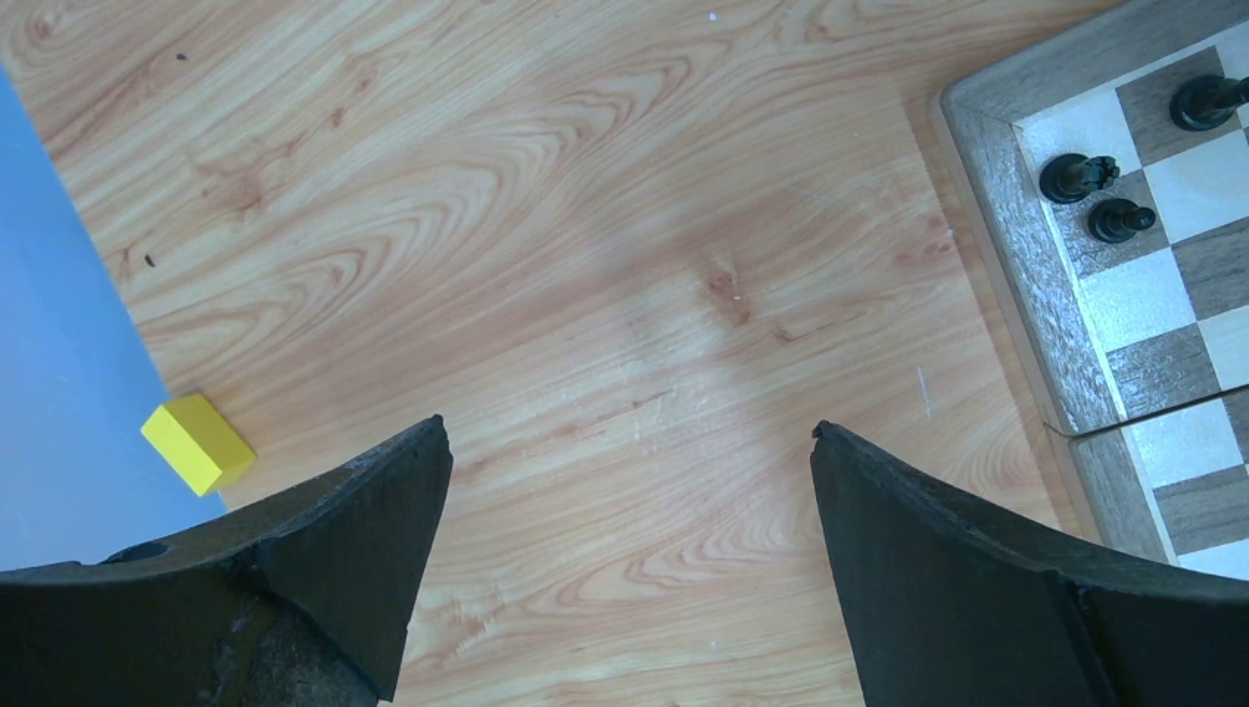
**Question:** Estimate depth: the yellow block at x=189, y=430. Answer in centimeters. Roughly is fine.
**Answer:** 34 centimeters

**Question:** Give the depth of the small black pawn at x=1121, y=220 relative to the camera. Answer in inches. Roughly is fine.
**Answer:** 9 inches

